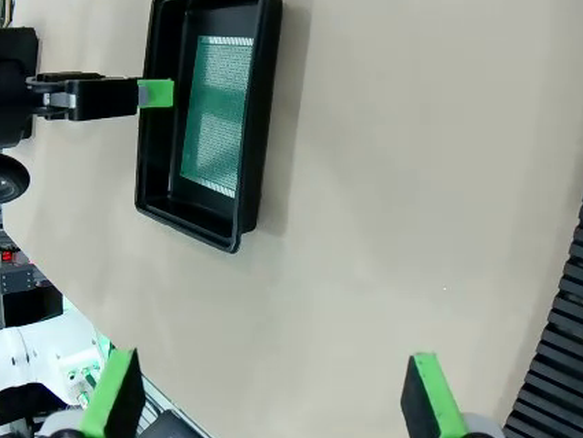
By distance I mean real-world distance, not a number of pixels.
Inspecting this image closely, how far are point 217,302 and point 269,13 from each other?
0.751ft

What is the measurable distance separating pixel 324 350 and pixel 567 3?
25.5 centimetres

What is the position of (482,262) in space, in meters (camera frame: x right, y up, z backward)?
(0.100, -0.023, -0.243)

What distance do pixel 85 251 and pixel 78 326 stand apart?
38.2 cm

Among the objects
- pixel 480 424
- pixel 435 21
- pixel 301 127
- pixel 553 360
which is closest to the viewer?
pixel 480 424

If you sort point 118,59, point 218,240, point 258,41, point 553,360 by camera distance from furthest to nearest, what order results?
point 118,59 > point 218,240 > point 258,41 > point 553,360

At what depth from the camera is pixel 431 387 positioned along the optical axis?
0.368ft

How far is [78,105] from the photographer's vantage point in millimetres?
302

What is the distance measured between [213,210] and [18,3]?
694 millimetres

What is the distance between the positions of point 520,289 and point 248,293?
0.673 ft

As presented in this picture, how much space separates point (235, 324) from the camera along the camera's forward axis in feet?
1.260

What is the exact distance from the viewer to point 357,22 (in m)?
0.282

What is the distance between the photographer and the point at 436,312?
26.4 centimetres

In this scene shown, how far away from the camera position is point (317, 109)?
0.310 meters

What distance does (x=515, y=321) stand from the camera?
0.232 metres

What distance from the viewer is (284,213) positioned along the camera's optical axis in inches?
13.28

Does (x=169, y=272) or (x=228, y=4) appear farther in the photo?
(x=169, y=272)

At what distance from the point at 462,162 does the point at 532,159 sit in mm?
39

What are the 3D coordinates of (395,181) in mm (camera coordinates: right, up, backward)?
(59, 21, -276)

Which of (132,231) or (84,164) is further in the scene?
(84,164)

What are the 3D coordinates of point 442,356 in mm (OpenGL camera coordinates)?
(86, -77, -262)

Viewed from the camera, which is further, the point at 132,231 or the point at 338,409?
the point at 132,231

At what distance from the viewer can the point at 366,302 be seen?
29.6cm
